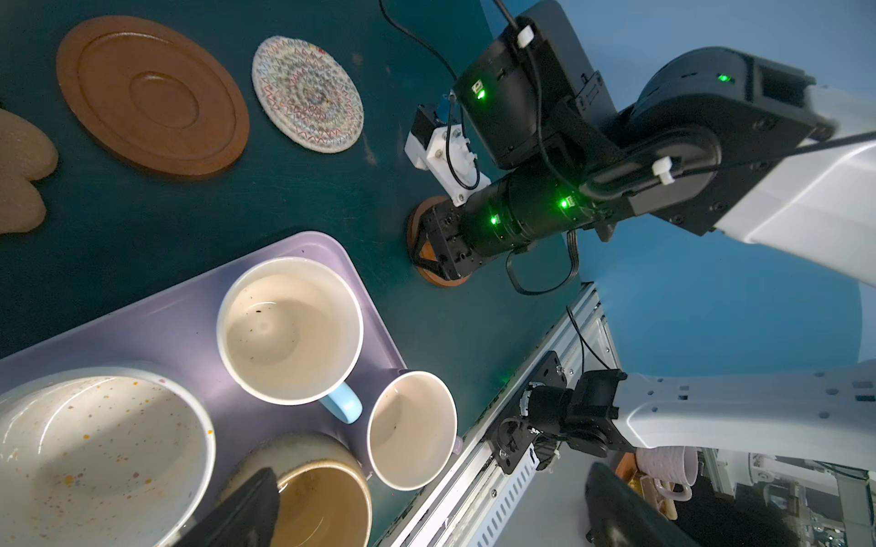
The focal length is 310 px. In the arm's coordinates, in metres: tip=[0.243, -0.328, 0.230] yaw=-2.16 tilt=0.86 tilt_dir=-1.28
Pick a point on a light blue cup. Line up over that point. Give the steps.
Light blue cup: at (290, 329)
Spot straight below the gripper: (277, 399)
Offset right in the image ~ 0.005 m
Offset up in the image ~ 0.057 m
Image right, in the arm's axes = (cos(yaw), sin(yaw)) = (cos(-2.16), sin(-2.16)) = (-0.556, -0.831)
Image up, in the arm's axes = (-sin(yaw), cos(yaw)) = (0.831, -0.556)
Move = offset right * image right + offset up * image up = 0.005 * (-0.556, -0.831) + 0.057 * (0.831, -0.556) = (0.045, -0.036) m
New position = tip + move = (0.243, -0.328) + (0.045, -0.036) = (0.288, -0.364) m
Length of the move = sqrt(0.045**2 + (-0.036)**2) = 0.058 m
Lined up to begin with (within 0.02 m)? 0.058 >= 0.02, so no
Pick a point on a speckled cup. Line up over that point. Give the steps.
Speckled cup: at (107, 443)
Spot straight below the gripper: (277, 399)
Offset right in the image ~ -0.101 m
Offset up in the image ~ -0.017 m
Image right, in the arm's axes = (cos(yaw), sin(yaw)) = (cos(-2.16), sin(-2.16)) = (-0.556, -0.831)
Image up, in the arm's axes = (-sin(yaw), cos(yaw)) = (0.831, -0.556)
Move = offset right * image right + offset up * image up = -0.101 * (-0.556, -0.831) + (-0.017) * (0.831, -0.556) = (0.042, 0.093) m
New position = tip + move = (0.243, -0.328) + (0.042, 0.093) = (0.285, -0.235) m
Length of the move = sqrt(0.042**2 + 0.093**2) = 0.102 m
Lined up to begin with (within 0.02 m)? 0.102 >= 0.02, so no
